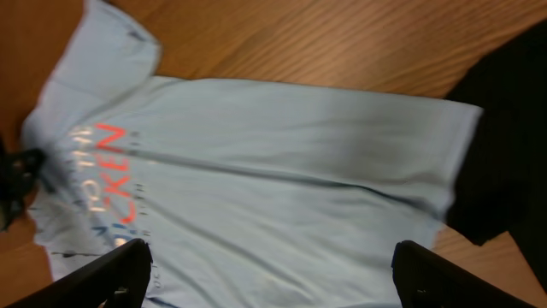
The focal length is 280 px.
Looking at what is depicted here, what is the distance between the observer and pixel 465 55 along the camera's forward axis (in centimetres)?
28.9

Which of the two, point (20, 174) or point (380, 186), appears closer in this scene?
point (380, 186)

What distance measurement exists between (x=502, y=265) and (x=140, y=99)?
525 mm

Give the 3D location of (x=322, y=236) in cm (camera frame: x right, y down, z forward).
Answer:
(7.2, 11.6, 38.4)

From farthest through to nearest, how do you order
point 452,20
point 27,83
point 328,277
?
point 27,83, point 328,277, point 452,20

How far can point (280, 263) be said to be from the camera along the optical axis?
414 millimetres

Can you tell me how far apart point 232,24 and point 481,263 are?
0.43 metres

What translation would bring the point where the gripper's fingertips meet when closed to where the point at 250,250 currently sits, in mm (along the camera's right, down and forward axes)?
(-31, 114, 328)

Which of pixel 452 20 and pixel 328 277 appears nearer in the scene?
pixel 452 20

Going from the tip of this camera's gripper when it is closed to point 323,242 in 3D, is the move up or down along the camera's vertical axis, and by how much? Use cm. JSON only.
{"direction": "down", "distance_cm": 9.0}

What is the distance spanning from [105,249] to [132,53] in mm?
359

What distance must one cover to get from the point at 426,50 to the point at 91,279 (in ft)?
1.13

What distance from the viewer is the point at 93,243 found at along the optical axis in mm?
517

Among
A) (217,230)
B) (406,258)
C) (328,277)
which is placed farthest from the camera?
(217,230)

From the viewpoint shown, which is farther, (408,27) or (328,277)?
(328,277)

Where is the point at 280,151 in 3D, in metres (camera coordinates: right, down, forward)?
(0.013, -0.002, 0.371)

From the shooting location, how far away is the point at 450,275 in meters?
0.07

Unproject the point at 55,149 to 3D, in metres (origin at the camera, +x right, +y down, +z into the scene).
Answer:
(-0.379, -0.006, 0.484)

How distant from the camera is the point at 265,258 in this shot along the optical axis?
16.49 inches

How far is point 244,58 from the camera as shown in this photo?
354 millimetres

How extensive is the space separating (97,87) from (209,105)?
195mm

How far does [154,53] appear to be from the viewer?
387 mm

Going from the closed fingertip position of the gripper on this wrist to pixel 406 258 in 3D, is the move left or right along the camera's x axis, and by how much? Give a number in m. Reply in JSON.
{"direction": "right", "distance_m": 0.043}

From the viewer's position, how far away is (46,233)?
54.7cm

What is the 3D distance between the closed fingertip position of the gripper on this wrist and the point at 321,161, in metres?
0.27

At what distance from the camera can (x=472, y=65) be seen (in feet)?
0.95

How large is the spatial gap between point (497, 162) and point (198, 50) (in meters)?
0.38
